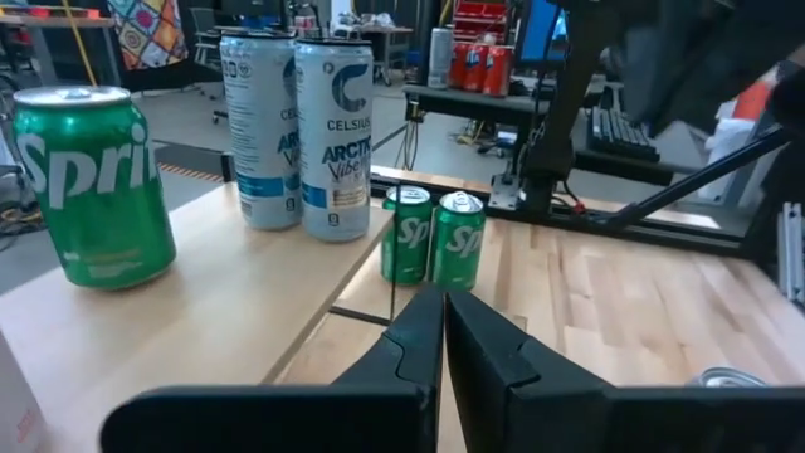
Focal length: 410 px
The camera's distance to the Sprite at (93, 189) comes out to 230 mm.
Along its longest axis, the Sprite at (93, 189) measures 125 mm.
